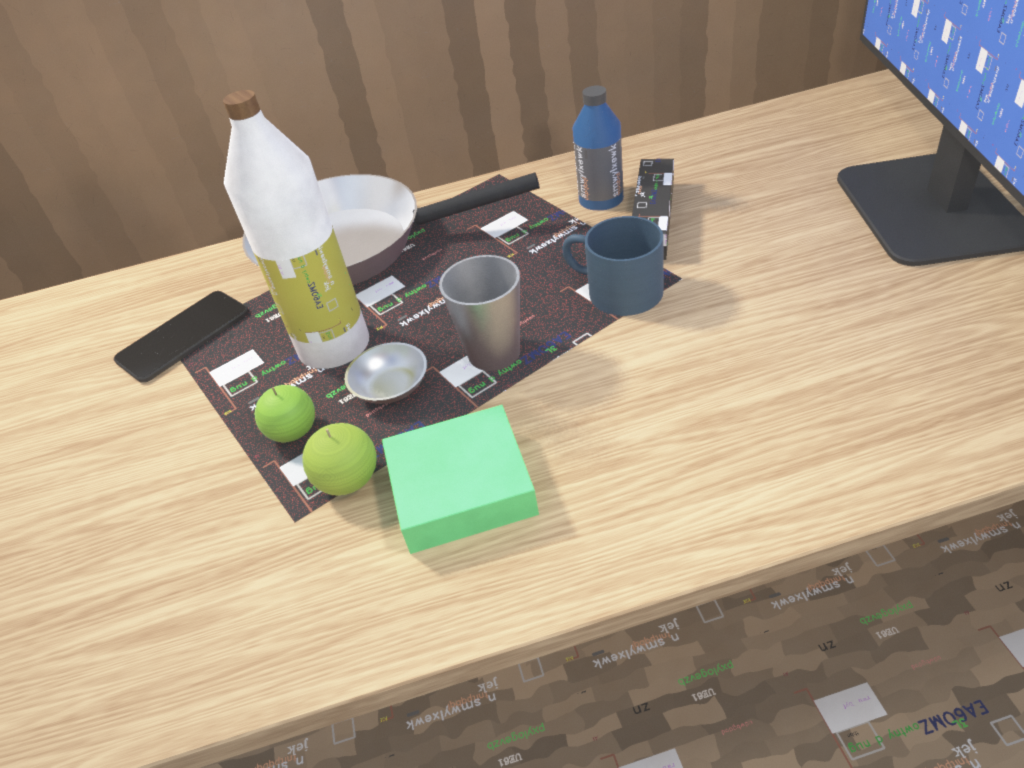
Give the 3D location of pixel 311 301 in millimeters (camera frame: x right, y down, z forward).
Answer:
(-217, -89, 872)

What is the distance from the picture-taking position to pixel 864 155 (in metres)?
1.111

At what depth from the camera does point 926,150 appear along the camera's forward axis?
3.606 feet

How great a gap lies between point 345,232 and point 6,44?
0.551 meters

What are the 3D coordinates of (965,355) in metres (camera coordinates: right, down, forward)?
(0.463, -0.029, 0.821)

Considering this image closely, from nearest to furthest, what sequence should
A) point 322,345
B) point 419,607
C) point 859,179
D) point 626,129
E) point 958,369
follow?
1. point 419,607
2. point 958,369
3. point 322,345
4. point 859,179
5. point 626,129

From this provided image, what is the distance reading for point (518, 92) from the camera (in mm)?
1389

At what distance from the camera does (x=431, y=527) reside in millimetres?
719

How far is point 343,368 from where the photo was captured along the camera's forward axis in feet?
3.070

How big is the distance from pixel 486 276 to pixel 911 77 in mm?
595

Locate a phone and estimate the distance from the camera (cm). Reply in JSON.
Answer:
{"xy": [180, 336], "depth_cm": 100.9}

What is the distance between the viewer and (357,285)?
105.0 cm

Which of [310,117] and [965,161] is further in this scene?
[310,117]

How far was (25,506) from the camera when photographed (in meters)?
0.846

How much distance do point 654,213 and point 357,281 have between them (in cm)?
39.0

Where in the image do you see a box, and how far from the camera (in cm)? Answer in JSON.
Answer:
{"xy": [458, 479], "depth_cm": 74.3}

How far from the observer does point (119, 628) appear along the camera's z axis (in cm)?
72.2

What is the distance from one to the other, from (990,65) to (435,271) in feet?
2.161

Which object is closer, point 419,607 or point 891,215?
point 419,607
